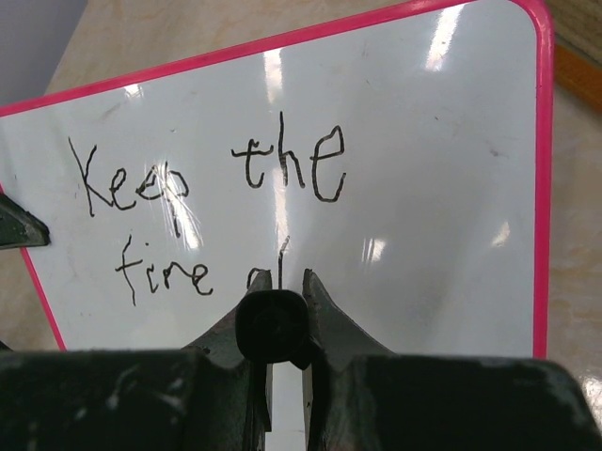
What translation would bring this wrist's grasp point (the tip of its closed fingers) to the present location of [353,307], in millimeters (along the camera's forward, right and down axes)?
(52, 32, 23)

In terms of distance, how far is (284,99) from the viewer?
0.603ft

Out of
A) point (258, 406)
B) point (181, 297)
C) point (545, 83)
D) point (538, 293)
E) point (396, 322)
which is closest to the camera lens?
point (258, 406)

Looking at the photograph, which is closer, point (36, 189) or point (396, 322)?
point (396, 322)

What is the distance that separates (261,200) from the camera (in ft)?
0.671

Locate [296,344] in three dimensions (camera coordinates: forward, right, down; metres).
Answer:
(0.076, -0.001, 0.024)

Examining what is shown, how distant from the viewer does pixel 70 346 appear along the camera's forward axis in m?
0.297

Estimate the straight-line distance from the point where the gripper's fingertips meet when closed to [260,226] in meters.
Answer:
0.067

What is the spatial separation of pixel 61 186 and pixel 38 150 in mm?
28

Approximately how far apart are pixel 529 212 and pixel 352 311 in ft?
0.323

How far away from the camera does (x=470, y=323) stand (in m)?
0.179

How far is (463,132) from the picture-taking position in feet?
0.528

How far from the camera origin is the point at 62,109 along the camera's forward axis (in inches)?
8.97

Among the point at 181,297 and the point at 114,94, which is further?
the point at 181,297

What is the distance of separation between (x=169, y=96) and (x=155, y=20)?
1.502 feet

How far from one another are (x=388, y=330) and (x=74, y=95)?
0.758ft

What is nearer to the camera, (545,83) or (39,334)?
(545,83)

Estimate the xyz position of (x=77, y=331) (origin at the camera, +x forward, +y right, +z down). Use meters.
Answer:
(0.289, -0.177, 0.081)

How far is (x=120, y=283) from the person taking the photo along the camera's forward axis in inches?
10.24

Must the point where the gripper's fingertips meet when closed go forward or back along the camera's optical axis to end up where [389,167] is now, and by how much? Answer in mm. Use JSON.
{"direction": "forward", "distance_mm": 27}

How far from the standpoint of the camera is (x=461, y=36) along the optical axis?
152 mm

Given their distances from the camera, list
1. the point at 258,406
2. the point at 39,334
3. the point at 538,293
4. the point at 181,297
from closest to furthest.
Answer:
1. the point at 258,406
2. the point at 538,293
3. the point at 181,297
4. the point at 39,334

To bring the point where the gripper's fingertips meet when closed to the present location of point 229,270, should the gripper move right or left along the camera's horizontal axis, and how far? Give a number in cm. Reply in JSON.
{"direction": "left", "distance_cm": 4.0}

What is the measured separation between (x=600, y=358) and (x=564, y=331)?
0.023 m

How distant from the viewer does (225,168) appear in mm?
206

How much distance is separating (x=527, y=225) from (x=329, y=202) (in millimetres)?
91

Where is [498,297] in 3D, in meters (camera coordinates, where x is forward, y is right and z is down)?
(0.171, 0.092, 0.032)
